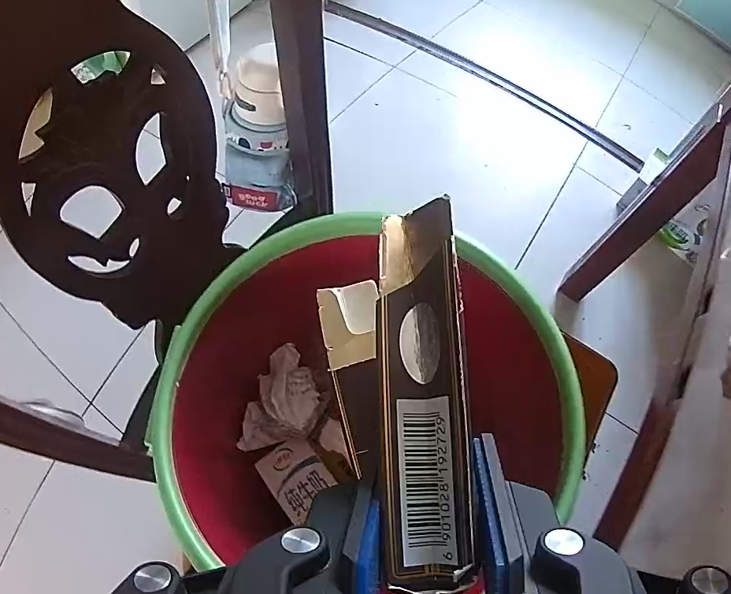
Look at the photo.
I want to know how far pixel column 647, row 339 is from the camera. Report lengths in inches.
39.4 inches
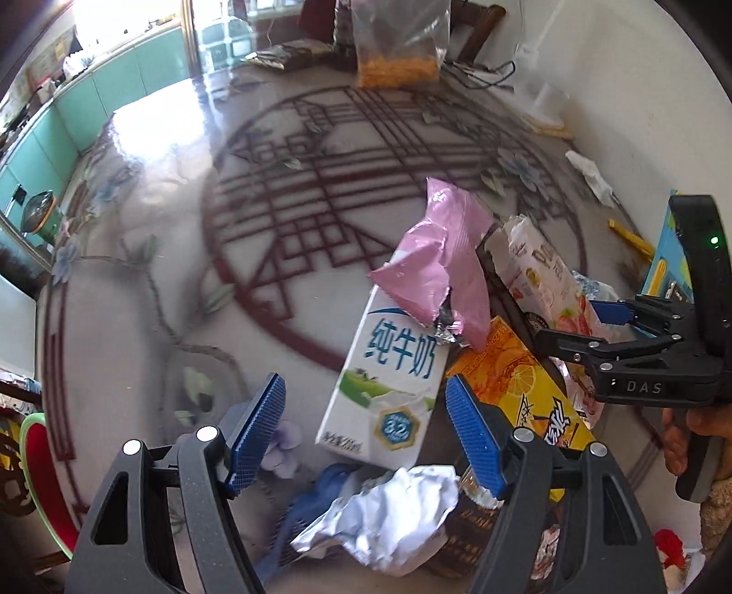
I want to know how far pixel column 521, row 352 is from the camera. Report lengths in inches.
6.2 inches
